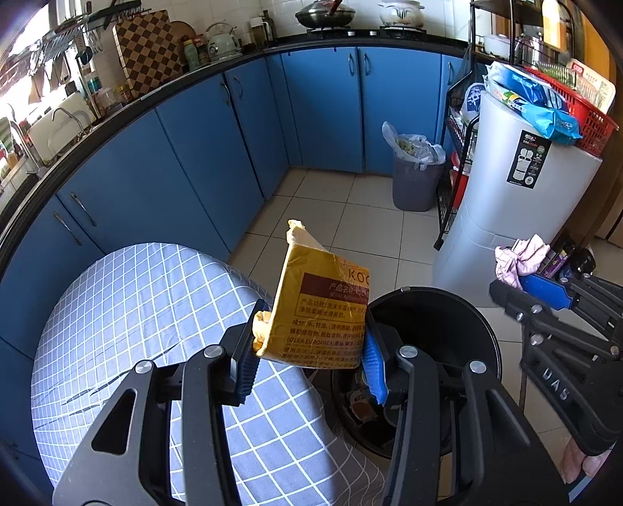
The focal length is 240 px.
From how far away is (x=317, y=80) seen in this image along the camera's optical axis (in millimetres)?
952

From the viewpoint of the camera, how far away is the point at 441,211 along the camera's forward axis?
94.2 cm

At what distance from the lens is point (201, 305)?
238 millimetres

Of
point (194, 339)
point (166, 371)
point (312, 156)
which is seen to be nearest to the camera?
point (166, 371)

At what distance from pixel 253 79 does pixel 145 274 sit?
1.015 metres

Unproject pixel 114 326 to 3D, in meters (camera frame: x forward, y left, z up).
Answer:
(0.230, 0.265, -0.104)

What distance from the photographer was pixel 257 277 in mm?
998

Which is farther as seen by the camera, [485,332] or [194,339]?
[485,332]

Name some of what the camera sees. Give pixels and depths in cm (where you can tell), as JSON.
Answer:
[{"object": "plastic liner", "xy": [425, 153], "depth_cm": 89.7}, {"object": "tall white appliance", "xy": [518, 218]}, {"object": "black bin", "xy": [467, 308], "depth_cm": 26.4}, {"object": "crumpled yellow carton", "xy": [319, 288], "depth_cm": 8.2}, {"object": "checked tablecloth", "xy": [136, 311], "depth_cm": 24.2}, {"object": "blue cabinets", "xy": [195, 156], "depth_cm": 72.1}]

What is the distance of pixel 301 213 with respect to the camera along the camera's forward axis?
1.208 meters

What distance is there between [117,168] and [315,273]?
667mm

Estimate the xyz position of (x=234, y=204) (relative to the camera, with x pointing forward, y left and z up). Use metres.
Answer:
(1.013, 0.336, 0.199)

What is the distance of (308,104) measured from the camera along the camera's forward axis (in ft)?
3.512

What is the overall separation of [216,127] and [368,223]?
790 millimetres

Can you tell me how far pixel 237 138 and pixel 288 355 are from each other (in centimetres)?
103.0

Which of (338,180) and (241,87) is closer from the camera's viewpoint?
(241,87)

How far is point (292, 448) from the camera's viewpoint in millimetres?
144

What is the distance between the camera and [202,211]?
826mm
